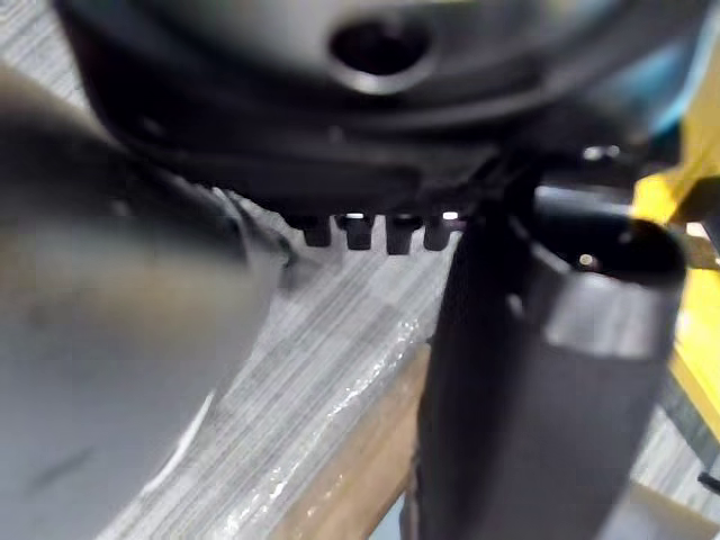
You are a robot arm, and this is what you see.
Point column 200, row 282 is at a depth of 8.2 cm.
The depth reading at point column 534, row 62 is 3.9 cm.
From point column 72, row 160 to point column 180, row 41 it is 4.1 cm.
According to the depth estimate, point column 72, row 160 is 6.2 cm from the camera.
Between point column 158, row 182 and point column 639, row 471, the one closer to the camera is point column 158, row 182.
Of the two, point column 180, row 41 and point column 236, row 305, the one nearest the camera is point column 180, row 41.
